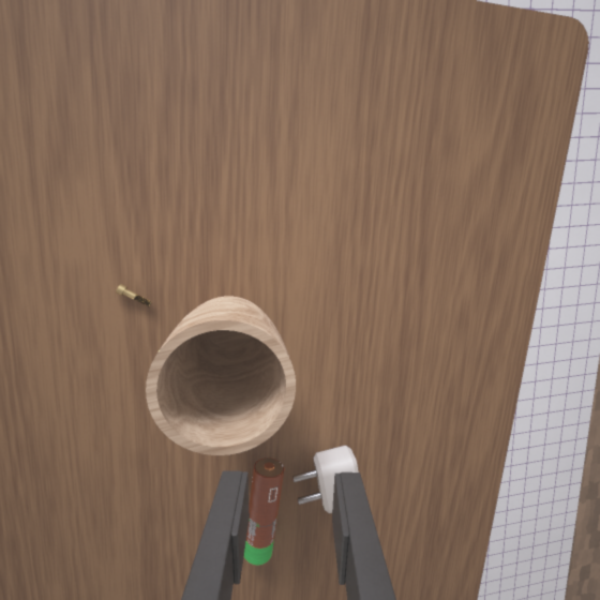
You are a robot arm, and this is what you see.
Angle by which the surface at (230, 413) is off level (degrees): 87°
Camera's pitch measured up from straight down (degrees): 16°
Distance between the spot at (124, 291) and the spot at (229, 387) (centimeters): 8.5 centimetres
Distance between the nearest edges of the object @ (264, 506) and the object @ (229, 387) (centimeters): 7.6 centimetres
